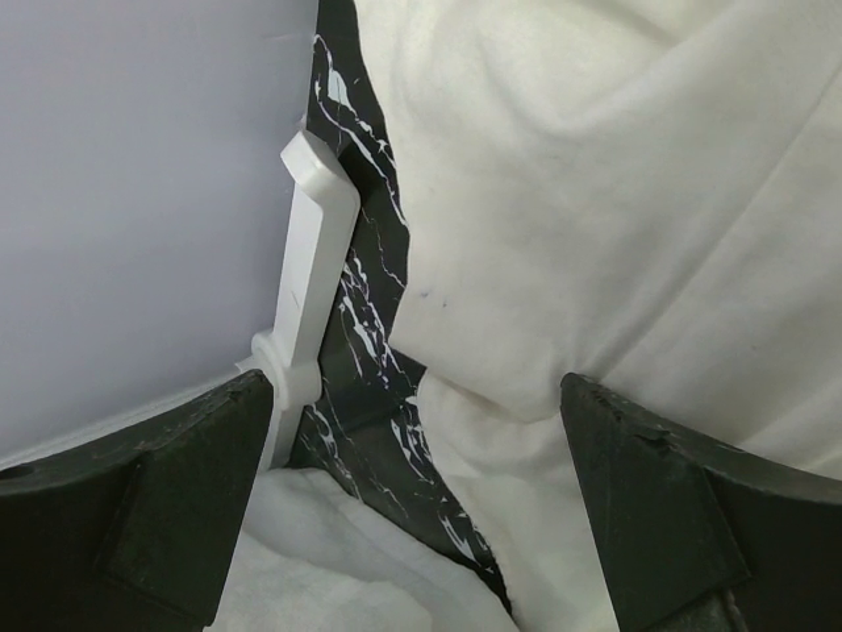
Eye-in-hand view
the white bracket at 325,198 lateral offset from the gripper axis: Left: 4.0 cm
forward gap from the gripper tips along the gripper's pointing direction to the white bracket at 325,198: 9.8 cm
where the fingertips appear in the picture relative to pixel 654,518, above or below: Above
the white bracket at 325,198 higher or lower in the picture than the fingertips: Higher
